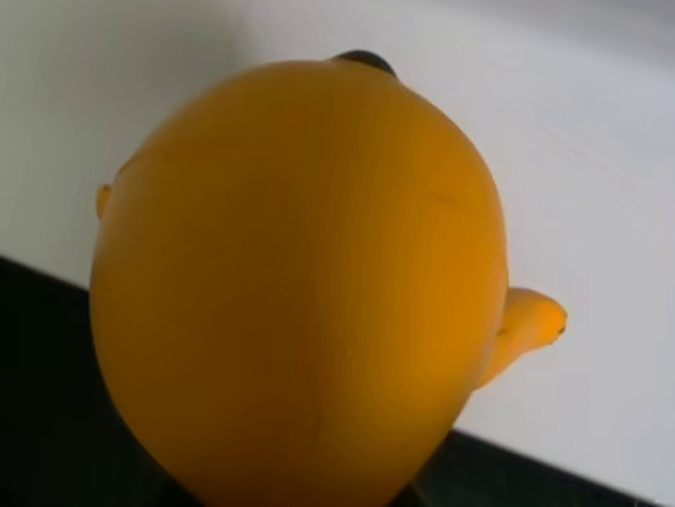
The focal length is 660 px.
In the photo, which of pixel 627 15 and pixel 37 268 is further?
pixel 627 15

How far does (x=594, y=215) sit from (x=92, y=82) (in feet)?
0.565

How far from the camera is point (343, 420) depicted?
0.228 ft

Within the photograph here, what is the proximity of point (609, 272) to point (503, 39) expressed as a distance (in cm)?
8.4

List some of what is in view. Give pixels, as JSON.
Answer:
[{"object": "orange plush toy", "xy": [296, 321]}]

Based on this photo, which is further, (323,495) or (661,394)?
(661,394)

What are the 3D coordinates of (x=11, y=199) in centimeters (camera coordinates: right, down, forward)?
(-11.0, -1.8, 20.9)

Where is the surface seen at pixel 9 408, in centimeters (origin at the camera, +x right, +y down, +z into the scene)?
(-10.7, 5.1, 20.5)

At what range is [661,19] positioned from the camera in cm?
23.3

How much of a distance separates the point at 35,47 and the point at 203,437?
20.1cm

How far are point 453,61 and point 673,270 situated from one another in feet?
0.310

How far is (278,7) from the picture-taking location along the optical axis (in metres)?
0.228

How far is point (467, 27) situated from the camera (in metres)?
0.230

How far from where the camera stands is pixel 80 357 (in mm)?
208

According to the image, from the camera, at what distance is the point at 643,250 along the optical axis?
0.214 metres

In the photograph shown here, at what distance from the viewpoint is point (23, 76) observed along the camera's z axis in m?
0.219

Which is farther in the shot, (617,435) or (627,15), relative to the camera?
(627,15)

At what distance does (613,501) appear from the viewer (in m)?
0.200
